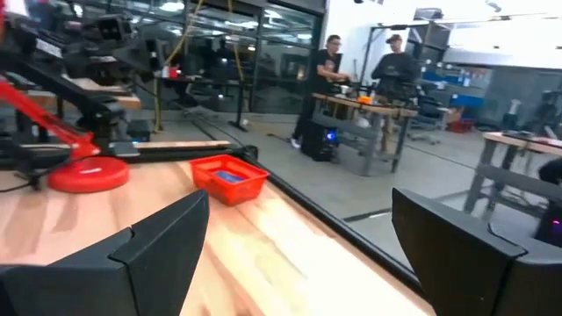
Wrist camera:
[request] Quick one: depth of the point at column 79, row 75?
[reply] 532 mm.
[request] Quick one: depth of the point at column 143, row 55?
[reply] 534 mm.
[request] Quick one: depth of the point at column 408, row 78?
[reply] 3418 mm.
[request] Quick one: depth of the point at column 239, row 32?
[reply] 4708 mm.
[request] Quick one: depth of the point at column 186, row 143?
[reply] 894 mm.
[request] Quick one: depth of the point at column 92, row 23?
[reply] 552 mm.
